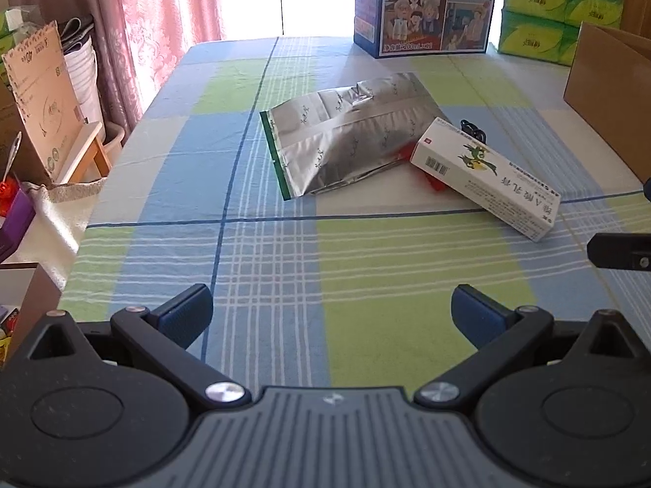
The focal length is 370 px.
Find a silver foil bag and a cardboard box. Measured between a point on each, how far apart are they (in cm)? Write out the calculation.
Silver foil bag: at (328, 138), depth ~ 29.4 cm
Cardboard box: at (617, 88), depth ~ 33.5 cm
Gap in the image plane ~ 36.4 cm
Depth gap = 33.5 - 29.4 = 4.1 cm
Straight-line distance = sqrt(gap in the image plane**2 + depth gap**2) = sqrt(36.4**2 + 4.1**2) = 36.6 cm
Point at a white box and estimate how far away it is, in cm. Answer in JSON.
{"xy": [467, 165], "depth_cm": 26.5}
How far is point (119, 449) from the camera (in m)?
0.040
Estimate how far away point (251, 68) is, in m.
0.500
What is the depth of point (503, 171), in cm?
26.6
